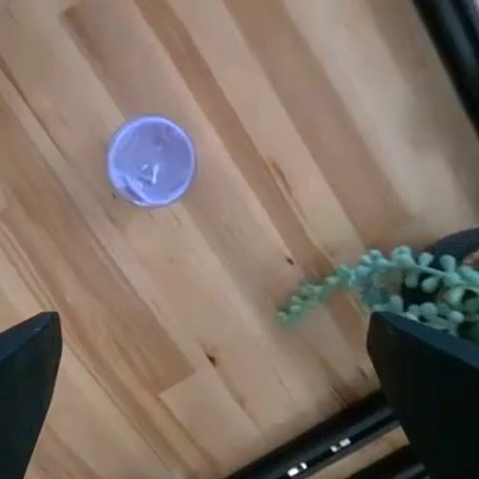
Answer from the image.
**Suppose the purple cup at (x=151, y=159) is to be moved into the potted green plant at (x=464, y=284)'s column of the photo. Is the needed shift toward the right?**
Yes.

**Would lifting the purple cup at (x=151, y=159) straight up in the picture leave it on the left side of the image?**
Yes.

